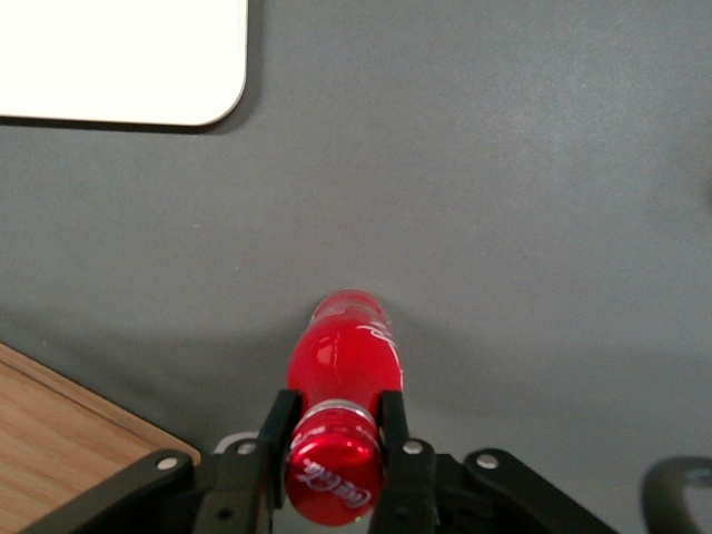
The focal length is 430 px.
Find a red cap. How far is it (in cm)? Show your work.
Pixel: (335, 470)
Edges: (288, 462), (381, 462)
Apparent size = 381 - 288 = 93 px
Actual size ≈ 2.5 cm
Depth = focal length · actual size / apparent size = 430 · 2.5 / 93 = 11.6 cm
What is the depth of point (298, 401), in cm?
14.9
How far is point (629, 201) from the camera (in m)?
0.29
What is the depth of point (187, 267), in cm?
29.8
